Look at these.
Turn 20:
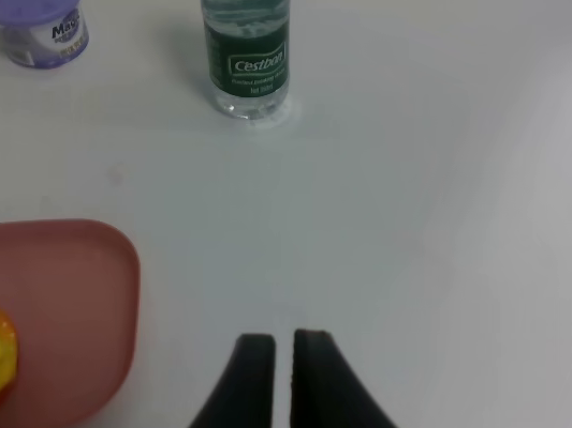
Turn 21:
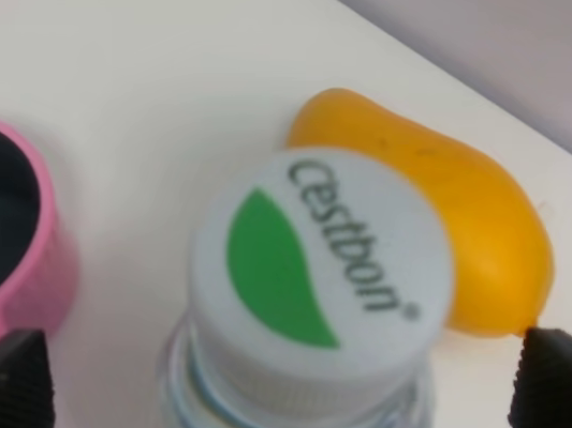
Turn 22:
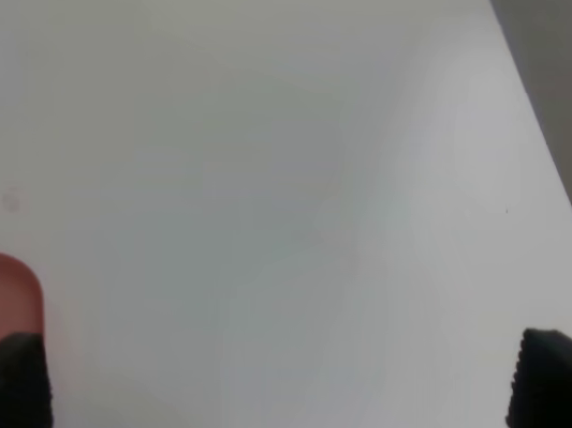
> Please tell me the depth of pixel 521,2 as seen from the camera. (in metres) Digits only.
0.798
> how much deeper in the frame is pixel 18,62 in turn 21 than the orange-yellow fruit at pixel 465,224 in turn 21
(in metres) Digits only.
0.093
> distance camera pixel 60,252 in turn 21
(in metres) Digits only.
0.239
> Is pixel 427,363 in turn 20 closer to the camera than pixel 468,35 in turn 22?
yes
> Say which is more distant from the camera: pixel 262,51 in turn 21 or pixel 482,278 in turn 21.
pixel 262,51 in turn 21
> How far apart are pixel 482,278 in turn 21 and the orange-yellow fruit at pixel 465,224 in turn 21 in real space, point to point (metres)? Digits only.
0.020
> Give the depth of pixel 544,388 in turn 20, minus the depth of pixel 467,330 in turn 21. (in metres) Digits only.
0.126
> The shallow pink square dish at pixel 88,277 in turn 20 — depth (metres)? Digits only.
0.396
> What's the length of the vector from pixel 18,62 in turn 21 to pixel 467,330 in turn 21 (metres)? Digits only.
0.247
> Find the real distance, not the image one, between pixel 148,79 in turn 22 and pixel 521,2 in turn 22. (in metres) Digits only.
0.504
